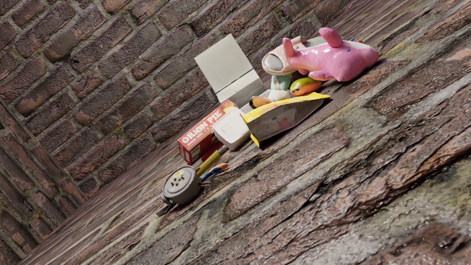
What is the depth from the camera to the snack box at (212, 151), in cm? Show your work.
Opposite edges: (201, 160), (221, 142)
Physical size parallel to the image plane ≈ 9.7 cm
Size in the image = √((221 - 201)² + (160 - 142)²) = 27 px
Focal length ≈ 340 px
Distance from the camera = focal length · physical size / size in the image = 340 · 9.7 / 27 = 122.1 cm
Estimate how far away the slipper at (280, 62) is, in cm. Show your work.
Opposite edges: (265, 71), (322, 37)
Physical size parallel to the image plane ≈ 21.3 cm
Size in the image = √((322 - 265)² + (71 - 37)²) = 66 px
Distance from the camera = focal length · physical size / size in the image = 340 · 21.3 / 66 = 109.7 cm
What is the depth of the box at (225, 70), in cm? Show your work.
Opposite edges: (211, 46), (248, 102)
Physical size parallel to the image plane ≈ 24.6 cm
Size in the image = √((248 - 211)² + (102 - 46)²) = 67 px
Distance from the camera = focal length · physical size / size in the image = 340 · 24.6 / 67 = 124.8 cm
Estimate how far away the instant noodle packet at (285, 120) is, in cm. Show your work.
Opposite edges: (251, 138), (328, 95)
Physical size parallel to the image plane ≈ 24.0 cm
Size in the image = √((328 - 251)² + (138 - 95)²) = 88 px
Distance from the camera = focal length · physical size / size in the image = 340 · 24.0 / 88 = 92.7 cm
